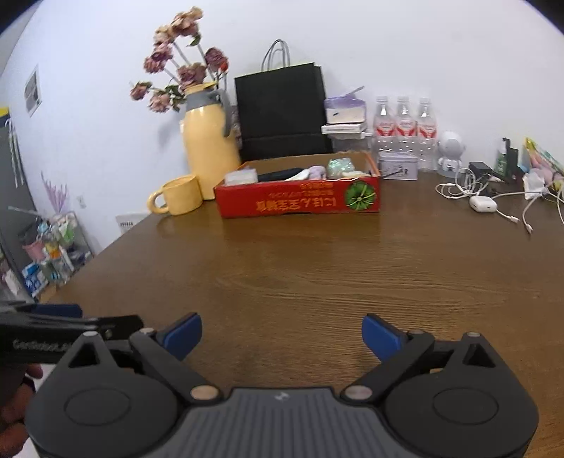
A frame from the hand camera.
distance from camera to the spot at (342, 236)?
Answer: 40.4 cm.
distance from camera to the spot at (290, 234)?
Answer: 43.4 cm.
distance from camera to the spot at (439, 387)?
Answer: 5.2 cm.
distance from camera to the spot at (295, 310)?
Answer: 28.7 cm.
